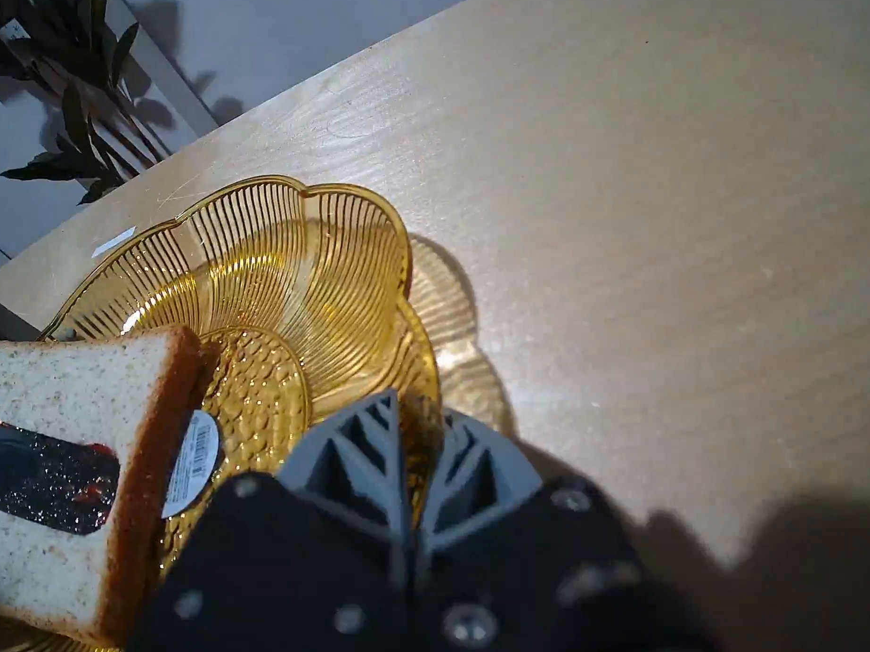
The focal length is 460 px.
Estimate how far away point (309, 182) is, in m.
0.245
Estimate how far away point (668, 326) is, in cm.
11.8
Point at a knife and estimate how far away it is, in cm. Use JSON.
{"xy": [48, 481], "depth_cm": 12.5}
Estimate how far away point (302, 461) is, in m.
0.084
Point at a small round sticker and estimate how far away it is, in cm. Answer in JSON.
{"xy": [199, 448], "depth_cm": 14.5}
